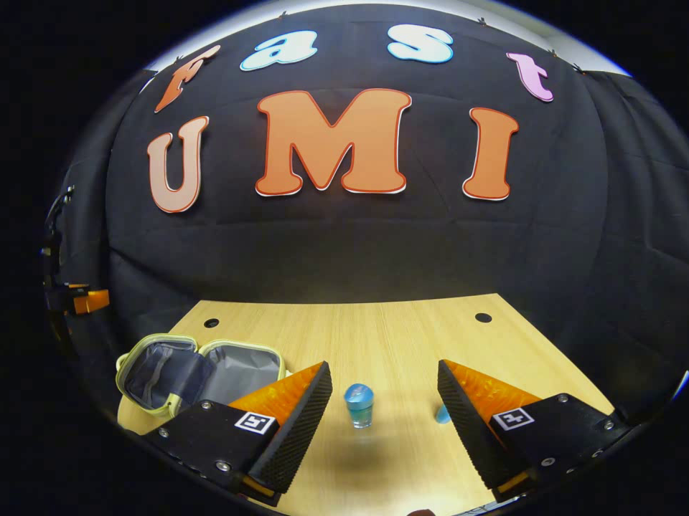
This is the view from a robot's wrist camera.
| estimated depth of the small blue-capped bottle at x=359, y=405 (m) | 0.242 |
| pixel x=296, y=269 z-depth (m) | 0.645 |
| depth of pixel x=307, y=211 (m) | 0.558 |
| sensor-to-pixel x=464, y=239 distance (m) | 0.578 |
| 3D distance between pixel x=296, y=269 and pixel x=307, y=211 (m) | 0.192 |
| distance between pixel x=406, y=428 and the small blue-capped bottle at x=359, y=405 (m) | 0.131 |
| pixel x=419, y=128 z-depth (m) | 0.440 |
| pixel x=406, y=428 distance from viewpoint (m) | 0.270 |
